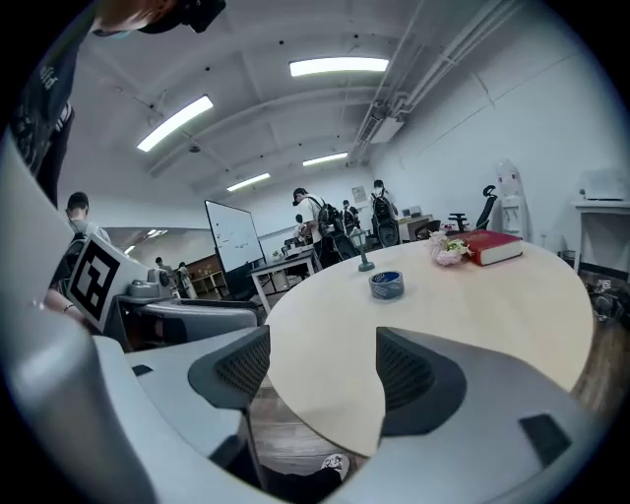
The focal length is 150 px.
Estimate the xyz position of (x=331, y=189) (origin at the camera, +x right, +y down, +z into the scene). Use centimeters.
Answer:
(47.3, -230.7, 497.4)

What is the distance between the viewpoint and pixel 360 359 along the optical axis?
0.207 meters

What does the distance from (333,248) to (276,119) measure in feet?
9.769

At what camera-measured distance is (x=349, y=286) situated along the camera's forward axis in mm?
525

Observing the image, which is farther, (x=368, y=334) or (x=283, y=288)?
(x=283, y=288)

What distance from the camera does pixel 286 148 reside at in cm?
354.5

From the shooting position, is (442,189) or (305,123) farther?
(305,123)

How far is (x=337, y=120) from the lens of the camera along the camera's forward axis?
9.402ft

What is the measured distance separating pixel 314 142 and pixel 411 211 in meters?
3.214

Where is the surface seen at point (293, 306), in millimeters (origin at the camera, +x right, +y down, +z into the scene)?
(-83, 179, 497)

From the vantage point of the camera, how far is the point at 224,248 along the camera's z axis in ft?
5.540

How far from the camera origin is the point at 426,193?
2.829 meters

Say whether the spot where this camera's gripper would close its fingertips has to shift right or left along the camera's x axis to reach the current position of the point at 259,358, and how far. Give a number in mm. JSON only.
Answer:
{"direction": "left", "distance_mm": 28}

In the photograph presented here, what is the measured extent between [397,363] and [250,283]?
7.872ft

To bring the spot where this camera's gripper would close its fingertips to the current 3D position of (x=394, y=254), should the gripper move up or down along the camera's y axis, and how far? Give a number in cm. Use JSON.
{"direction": "up", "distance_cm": 5.6}

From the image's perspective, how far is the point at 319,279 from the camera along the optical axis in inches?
28.85

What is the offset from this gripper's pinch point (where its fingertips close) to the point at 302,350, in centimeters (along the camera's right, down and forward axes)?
(-2.3, 13.9, 16.1)

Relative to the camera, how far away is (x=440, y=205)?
8.347 feet

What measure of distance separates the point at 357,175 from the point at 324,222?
4181 millimetres

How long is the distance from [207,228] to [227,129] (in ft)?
10.414

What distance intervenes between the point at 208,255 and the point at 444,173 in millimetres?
7631

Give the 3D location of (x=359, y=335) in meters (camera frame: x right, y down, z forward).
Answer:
(0.083, 0.158, 0.268)

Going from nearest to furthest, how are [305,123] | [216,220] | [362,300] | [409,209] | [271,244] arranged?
[362,300] → [216,220] → [305,123] → [409,209] → [271,244]

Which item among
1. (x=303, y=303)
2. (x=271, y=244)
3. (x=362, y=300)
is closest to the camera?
(x=362, y=300)

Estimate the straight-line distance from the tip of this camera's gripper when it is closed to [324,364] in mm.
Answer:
175

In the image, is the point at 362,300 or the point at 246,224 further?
the point at 246,224

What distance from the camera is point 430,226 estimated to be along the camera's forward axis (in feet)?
7.632
